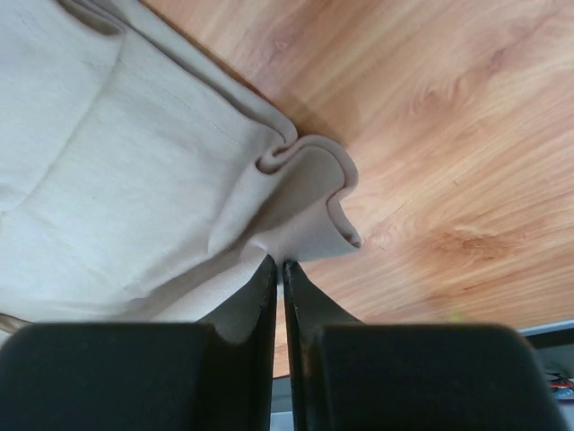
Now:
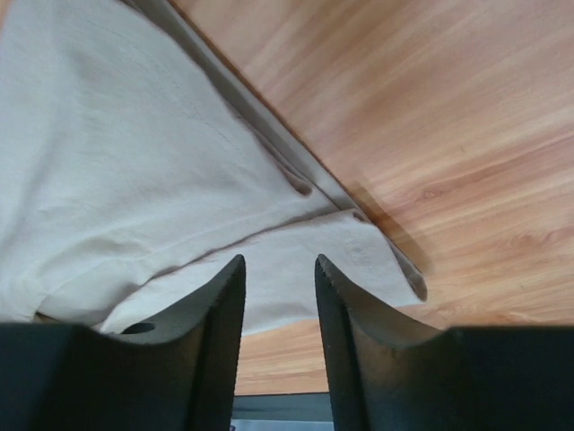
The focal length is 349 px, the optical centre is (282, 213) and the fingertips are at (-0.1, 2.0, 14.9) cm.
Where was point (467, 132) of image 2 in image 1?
out of view
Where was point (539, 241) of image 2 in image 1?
[448, 98]
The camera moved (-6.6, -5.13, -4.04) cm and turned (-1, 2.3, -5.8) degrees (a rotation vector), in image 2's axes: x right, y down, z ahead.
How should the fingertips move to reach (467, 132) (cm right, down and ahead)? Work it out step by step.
Match in image 1: out of view, so can't triangulate
Depth: about 13.0 cm
Right of the camera = (x - centre x) * depth / focal length = (467 - 282) * 13.0 / 349 = 6.9 cm
Down from the camera = (y - centre y) * depth / focal length = (132 - 213) * 13.0 / 349 = -3.0 cm
Offset = (right, down, depth) - fingertips = (6.9, -3.0, 13.0) - (-0.1, 2.0, 14.9) = (7.0, -5.0, -1.9) cm
Is that point where the fingertips would close? no
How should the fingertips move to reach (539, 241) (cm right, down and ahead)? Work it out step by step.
Match in image 1: (448, 98)
Lens distortion: small
Corrected for the turn = (448, 98) rotated by (1, -2.3, 5.8) degrees = (443, 110)
Parallax in y = 110 - 241 = -131 px
Pixels from centre = 110 - 213 = -103 px
Depth = (focal length * move down - pixels from centre * move ahead) / parallax = (349 * (-5.13) - (-103) * (-4.04)) / (-131) = (-1790.37 - 416.12) / (-131) = -2206.49 / (-131) = 16.8 cm
Right of the camera: about 12.5 cm
Down from the camera: about 1.3 cm
Offset = (right, down, depth) - fingertips = (12.5, 1.3, 16.8) - (-0.1, 2.0, 14.9) = (12.6, -0.7, 1.9) cm
Is that point where the fingertips would close? no
